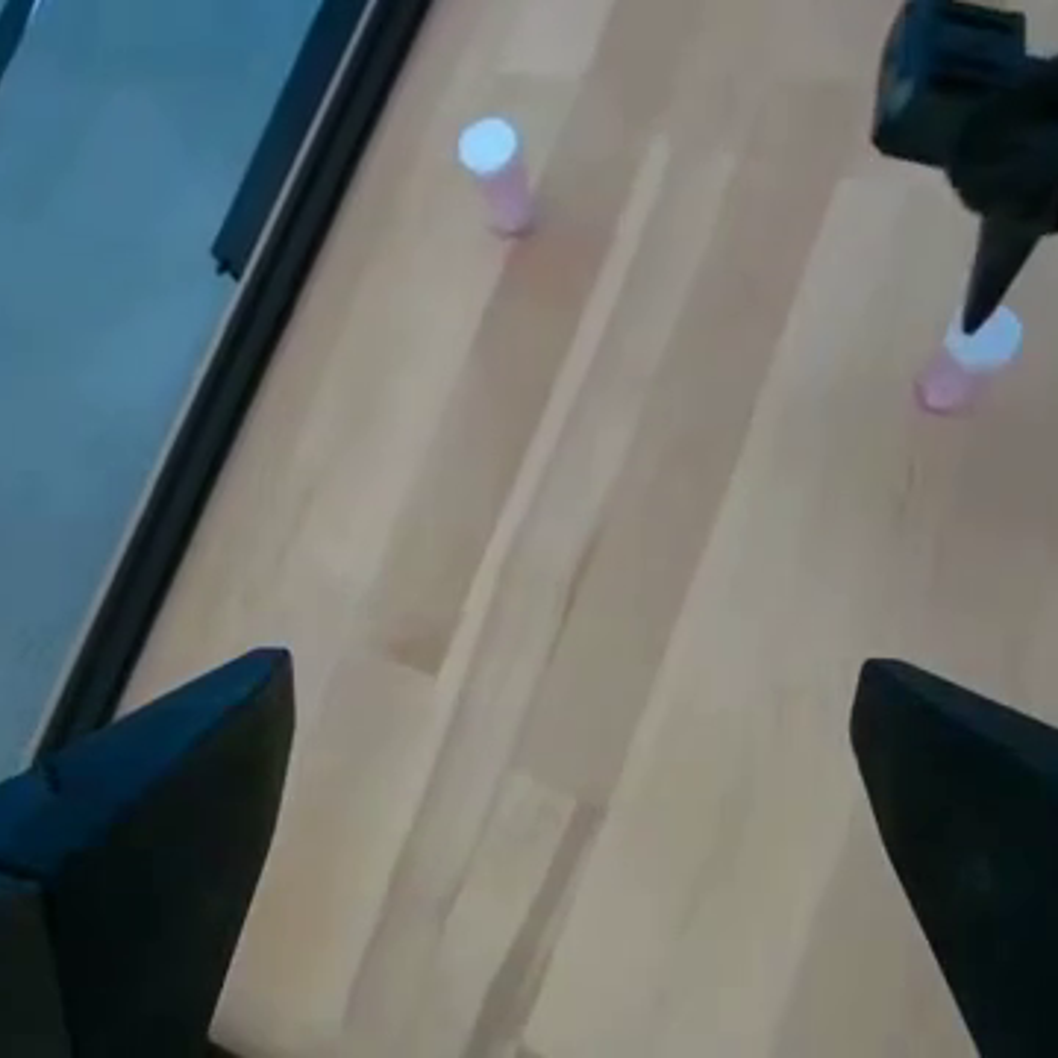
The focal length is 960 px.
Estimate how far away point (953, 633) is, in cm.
40.4
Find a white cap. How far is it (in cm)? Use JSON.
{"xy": [983, 351], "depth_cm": 36.5}
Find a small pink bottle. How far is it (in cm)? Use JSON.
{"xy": [492, 142], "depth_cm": 42.9}
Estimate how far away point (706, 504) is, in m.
0.437
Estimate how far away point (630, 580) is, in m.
0.436
